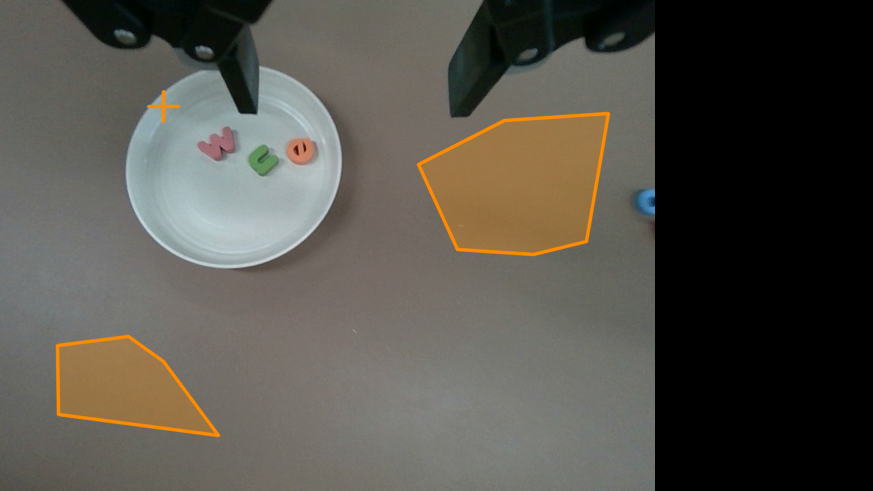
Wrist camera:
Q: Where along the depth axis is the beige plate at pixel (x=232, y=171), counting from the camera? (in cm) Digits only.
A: 38.3
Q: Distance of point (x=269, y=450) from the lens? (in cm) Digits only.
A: 34.0
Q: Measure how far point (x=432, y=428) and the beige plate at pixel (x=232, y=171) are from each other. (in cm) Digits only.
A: 29.7
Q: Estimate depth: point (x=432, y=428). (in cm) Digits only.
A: 34.4
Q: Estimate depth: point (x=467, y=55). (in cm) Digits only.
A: 13.4
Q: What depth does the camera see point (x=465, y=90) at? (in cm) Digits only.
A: 13.6
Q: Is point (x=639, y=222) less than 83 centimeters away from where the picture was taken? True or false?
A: true
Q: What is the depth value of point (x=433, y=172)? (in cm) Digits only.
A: 38.7
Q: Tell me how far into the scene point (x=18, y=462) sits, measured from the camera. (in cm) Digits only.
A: 33.9
